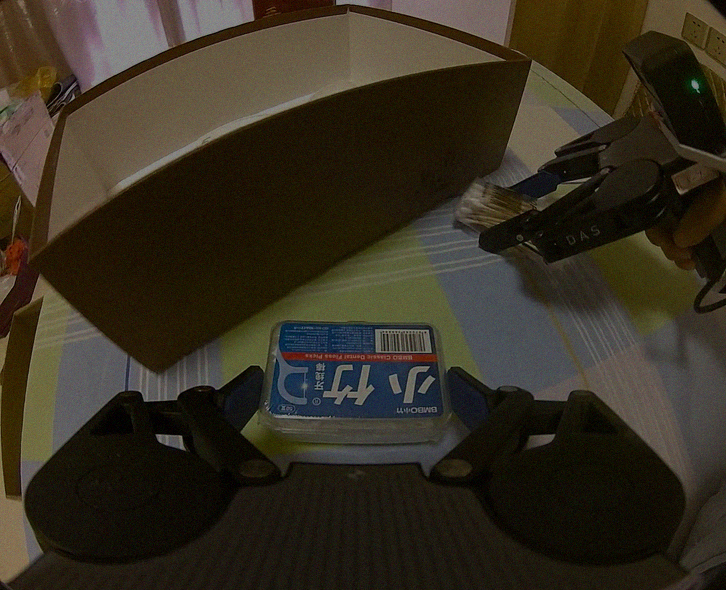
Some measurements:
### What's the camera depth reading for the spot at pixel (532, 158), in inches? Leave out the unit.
12.3

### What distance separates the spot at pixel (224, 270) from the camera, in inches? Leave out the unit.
6.6

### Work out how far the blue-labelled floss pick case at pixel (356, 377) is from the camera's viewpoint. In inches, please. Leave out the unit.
5.6

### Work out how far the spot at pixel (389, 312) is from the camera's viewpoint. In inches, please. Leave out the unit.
8.3

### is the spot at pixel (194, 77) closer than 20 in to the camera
yes

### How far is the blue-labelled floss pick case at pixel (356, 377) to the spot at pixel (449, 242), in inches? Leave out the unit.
5.7

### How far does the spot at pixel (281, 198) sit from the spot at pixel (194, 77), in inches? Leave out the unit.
9.7

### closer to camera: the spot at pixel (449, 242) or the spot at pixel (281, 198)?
spot at pixel (281, 198)

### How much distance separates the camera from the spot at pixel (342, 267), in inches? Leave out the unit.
9.1

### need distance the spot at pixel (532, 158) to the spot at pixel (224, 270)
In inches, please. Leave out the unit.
12.9

